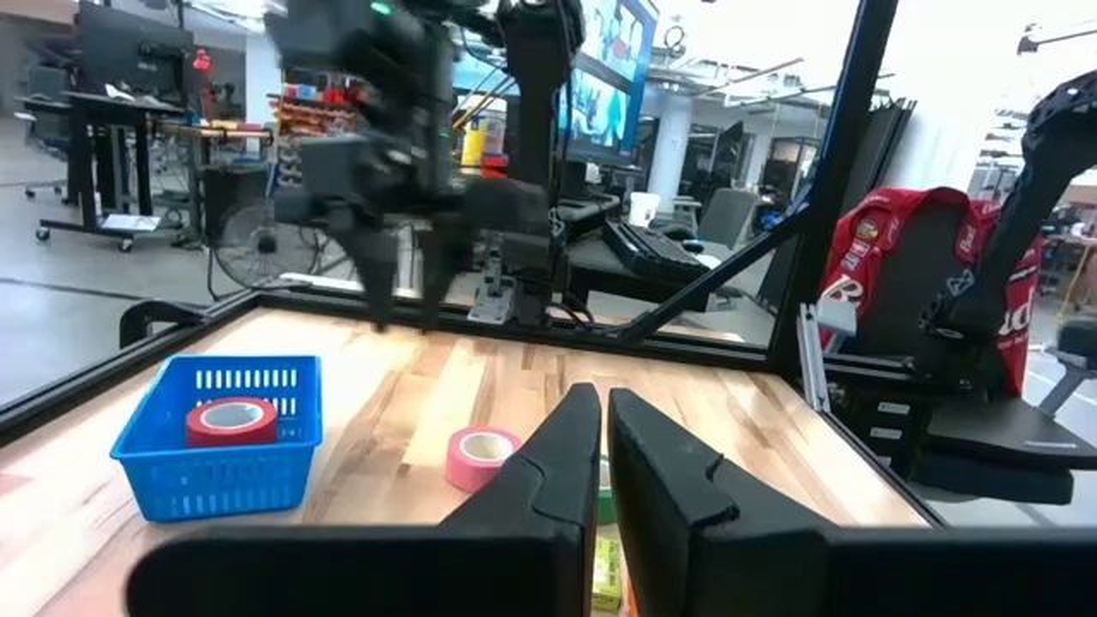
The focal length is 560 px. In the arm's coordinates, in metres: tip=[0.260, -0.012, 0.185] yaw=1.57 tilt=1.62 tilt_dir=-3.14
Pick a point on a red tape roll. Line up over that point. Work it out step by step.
Red tape roll: pixel (230, 420)
Spot straight below the gripper: below the picture
Error right in the picture: about -0.243 m
Error up in the picture: about 0.295 m
Picture right, in the arm's axes = (cos(yaw), sin(yaw)) = (cos(1.57), sin(1.57)) = (0.001, 1.000)
Picture up, in the arm's axes = (-sin(yaw), cos(yaw)) = (-1.000, 0.001)
Move = error right * picture right + error up * picture up = -0.243 * (0.001, 1.000) + 0.295 * (-1.000, 0.001) = (-0.295, -0.243) m
New position = tip + move = (0.260, -0.012) + (-0.295, -0.243) = (-0.035, -0.255) m
Length of the move = sqrt((-0.295)^2 + (-0.243)^2) = 0.382 m
Lined up to begin with (within 0.02 m)? 0.382 >= 0.02, so no
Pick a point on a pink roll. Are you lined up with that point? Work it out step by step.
Pink roll: pixel (482, 444)
Spot straight below the gripper: below the picture
Error right in the picture: about -0.044 m
Error up in the picture: about 0.333 m
Picture right, in the arm's axes = (cos(yaw), sin(yaw)) = (cos(1.57), sin(1.57)) = (0.001, 1.000)
Picture up, in the arm's axes = (-sin(yaw), cos(yaw)) = (-1.000, 0.001)
Move = error right * picture right + error up * picture up = -0.044 * (0.001, 1.000) + 0.333 * (-1.000, 0.001) = (-0.333, -0.044) m
New position = tip + move = (0.260, -0.012) + (-0.333, -0.044) = (-0.073, -0.056) m
Length of the move = sqrt((-0.333)^2 + (-0.044)^2) = 0.336 m
Lined up (within 0.02 m)? 0.336 >= 0.02, so no
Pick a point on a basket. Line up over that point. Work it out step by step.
Basket: pixel (196, 482)
Spot straight below the gripper: below the picture
Error right in the picture: about -0.218 m
Error up in the picture: about 0.209 m
Picture right, in the arm's axes = (cos(yaw), sin(yaw)) = (cos(1.57), sin(1.57)) = (0.001, 1.000)
Picture up, in the arm's axes = (-sin(yaw), cos(yaw)) = (-1.000, 0.001)
Move = error right * picture right + error up * picture up = -0.218 * (0.001, 1.000) + 0.209 * (-1.000, 0.001) = (-0.209, -0.218) m
New position = tip + move = (0.260, -0.012) + (-0.209, -0.218) = (0.051, -0.230) m
Length of the move = sqrt((-0.209)^2 + (-0.218)^2) = 0.302 m
Lined up to begin with (within 0.02 m)? 0.302 >= 0.02, so no
